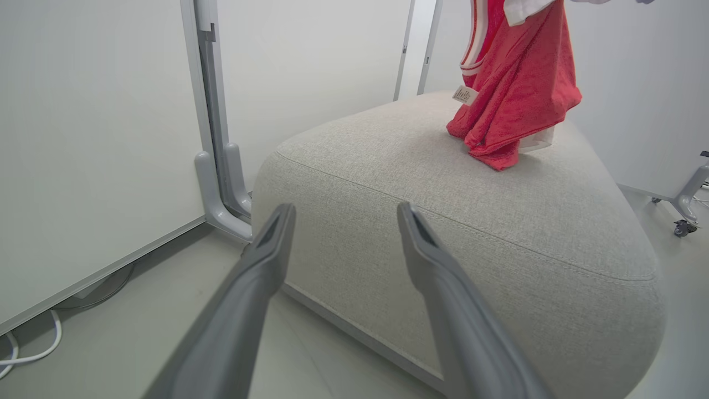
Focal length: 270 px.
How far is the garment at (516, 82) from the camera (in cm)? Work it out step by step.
Real span ≈ 15.2 cm
Opposite edges: (463, 72), (580, 95)
Span in pixels = √((580 - 463)² + (95 - 72)²) = 119 px
Distance from the camera = focal length × real span / span in pixels = 270 × 15.2 / 119 = 34.5 cm
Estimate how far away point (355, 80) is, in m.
1.069
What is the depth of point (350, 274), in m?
0.370
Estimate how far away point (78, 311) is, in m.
0.492
